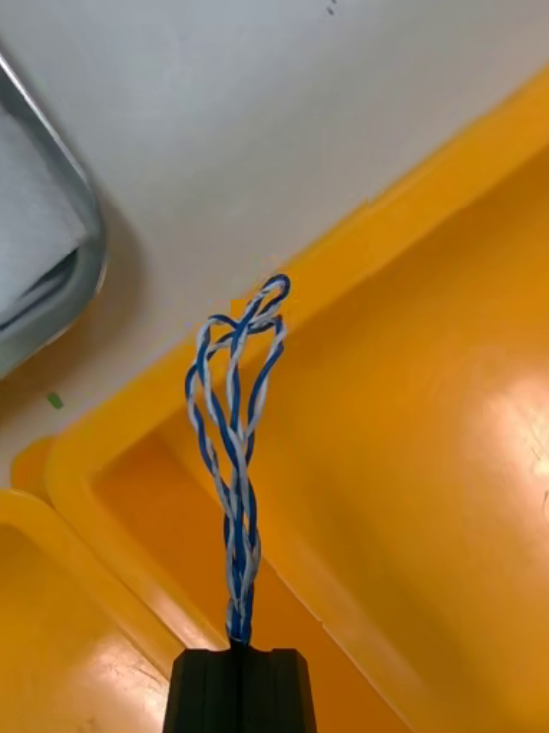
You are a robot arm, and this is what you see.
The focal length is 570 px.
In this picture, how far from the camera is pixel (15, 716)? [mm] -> about 294 mm
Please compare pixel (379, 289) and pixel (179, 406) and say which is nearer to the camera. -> pixel (179, 406)
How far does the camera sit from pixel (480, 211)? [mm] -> about 228 mm
